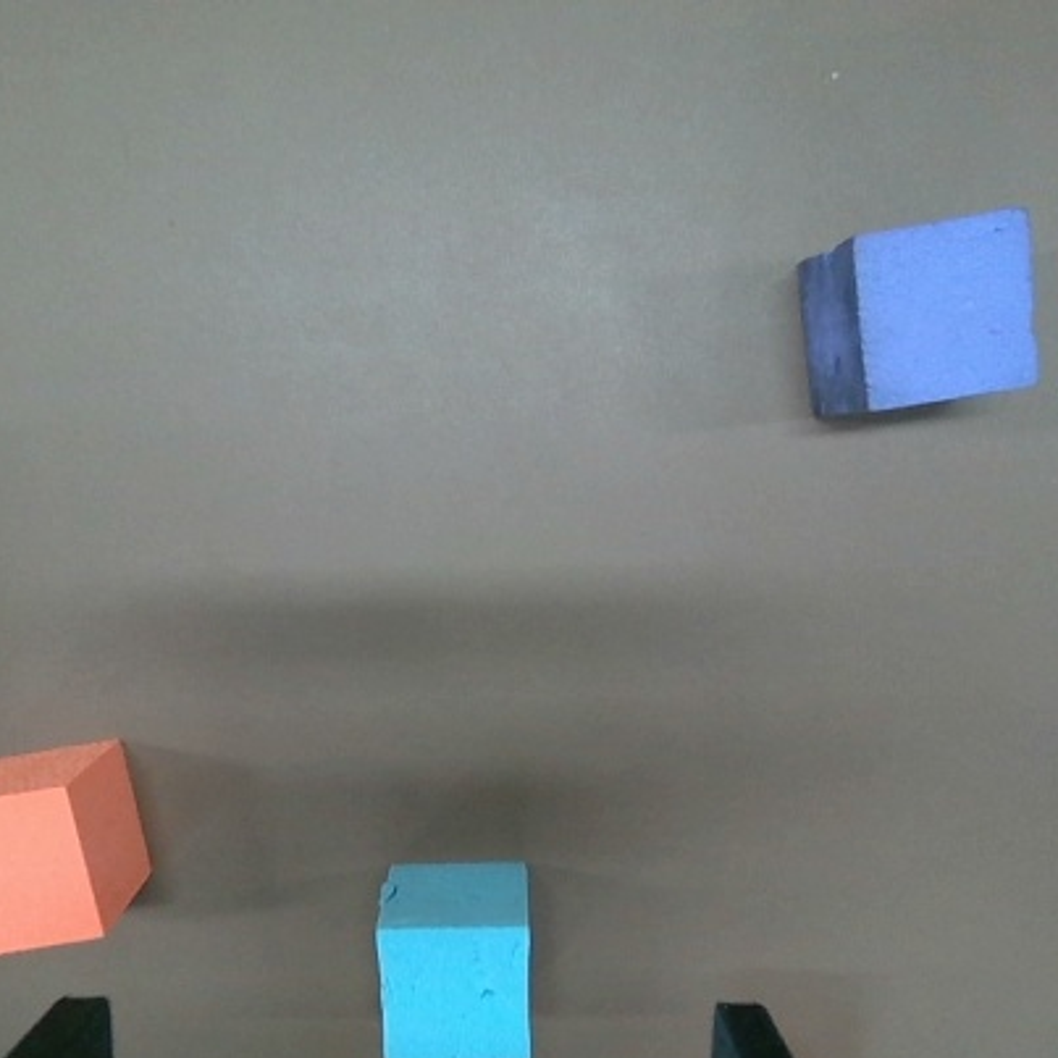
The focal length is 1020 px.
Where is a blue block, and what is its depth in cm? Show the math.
Pixel: (452, 933)
Endpoints: (379, 966), (529, 963)
Span in pixels = √((529 − 379)² + (966 − 963)²) = 150 px
Actual span ≈ 5.7 cm
Distance from the camera = focal length × actual span / span in pixels = 1020 × 5.7 / 150 = 38.8 cm
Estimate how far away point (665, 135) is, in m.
0.385
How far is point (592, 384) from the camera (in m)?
0.403
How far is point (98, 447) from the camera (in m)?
0.408
